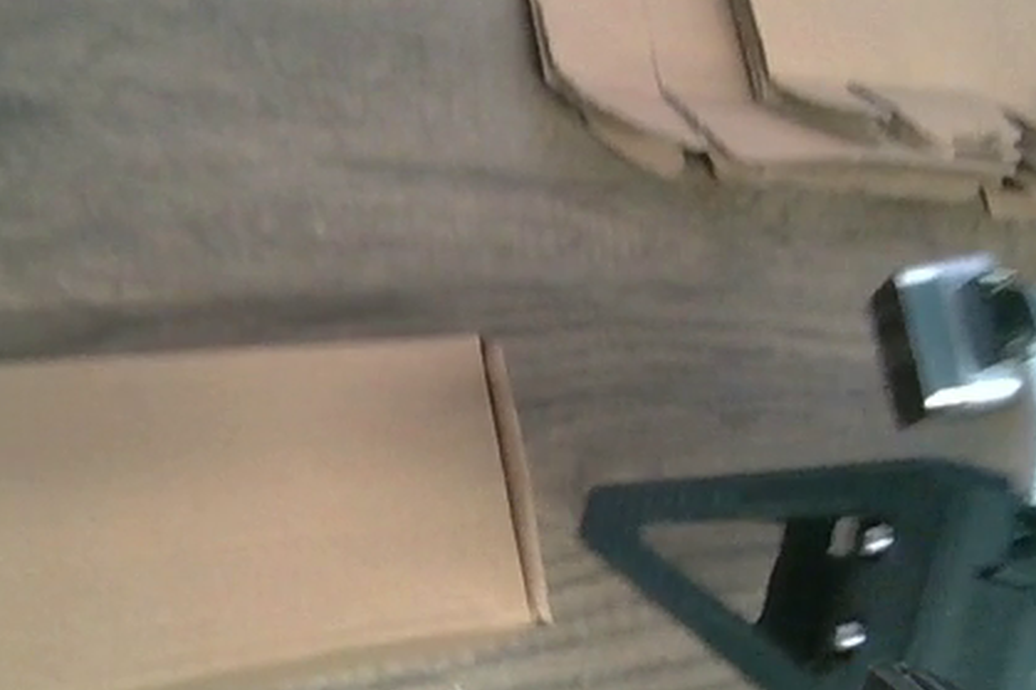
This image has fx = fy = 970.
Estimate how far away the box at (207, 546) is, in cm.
27.1
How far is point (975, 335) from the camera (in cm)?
24.8
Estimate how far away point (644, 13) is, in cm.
45.3
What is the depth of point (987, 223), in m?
0.496
